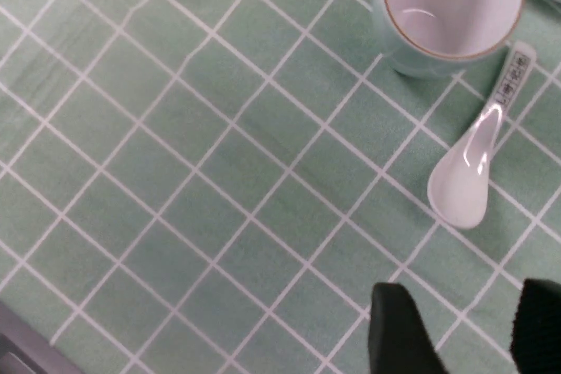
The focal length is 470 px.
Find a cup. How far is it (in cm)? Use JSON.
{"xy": [440, 32], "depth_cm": 31.7}
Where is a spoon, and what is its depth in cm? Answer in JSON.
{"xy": [459, 176], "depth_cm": 29.8}
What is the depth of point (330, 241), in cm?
31.1
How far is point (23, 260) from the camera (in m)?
0.312
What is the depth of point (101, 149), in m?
0.315
